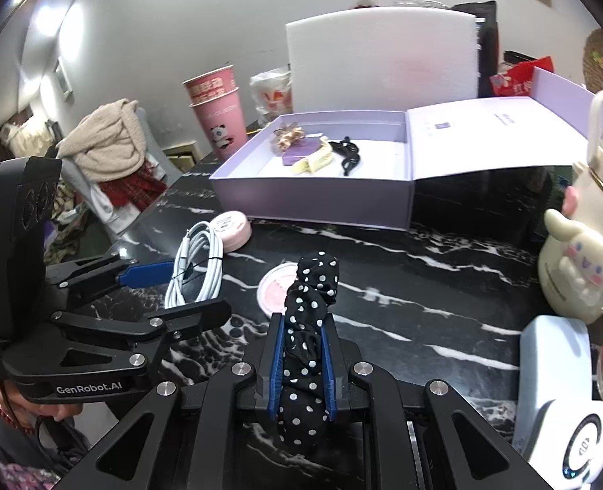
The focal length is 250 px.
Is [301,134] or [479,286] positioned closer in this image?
[479,286]

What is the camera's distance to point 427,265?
19.8cm

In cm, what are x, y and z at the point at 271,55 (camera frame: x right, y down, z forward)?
(-8.7, -54.8, 56.1)

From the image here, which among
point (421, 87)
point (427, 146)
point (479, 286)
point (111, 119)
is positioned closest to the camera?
point (479, 286)

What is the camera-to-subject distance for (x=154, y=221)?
35.2 cm

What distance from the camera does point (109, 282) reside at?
0.14 m

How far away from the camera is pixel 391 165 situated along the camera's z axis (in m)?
0.31

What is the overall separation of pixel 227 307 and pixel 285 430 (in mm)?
77

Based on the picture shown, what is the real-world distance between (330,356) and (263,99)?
0.53 meters

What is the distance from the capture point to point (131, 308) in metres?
0.23

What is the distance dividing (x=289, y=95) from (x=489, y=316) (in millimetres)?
506

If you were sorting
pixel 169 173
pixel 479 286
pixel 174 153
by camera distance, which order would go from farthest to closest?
pixel 174 153 → pixel 169 173 → pixel 479 286

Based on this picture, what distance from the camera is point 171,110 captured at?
0.86 meters

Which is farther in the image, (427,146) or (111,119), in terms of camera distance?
(111,119)

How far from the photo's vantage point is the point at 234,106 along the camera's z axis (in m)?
0.35

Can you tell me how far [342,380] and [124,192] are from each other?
3.267 feet

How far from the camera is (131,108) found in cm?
72.8

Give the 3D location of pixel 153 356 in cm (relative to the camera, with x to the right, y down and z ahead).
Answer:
(-6.4, 4.7, 8.5)

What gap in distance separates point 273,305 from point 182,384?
0.339 feet

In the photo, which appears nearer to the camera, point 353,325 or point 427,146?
point 353,325

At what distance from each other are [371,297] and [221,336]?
0.13m

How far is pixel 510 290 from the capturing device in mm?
158

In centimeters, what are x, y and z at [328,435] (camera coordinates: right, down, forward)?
(1.7, 12.0, 12.3)
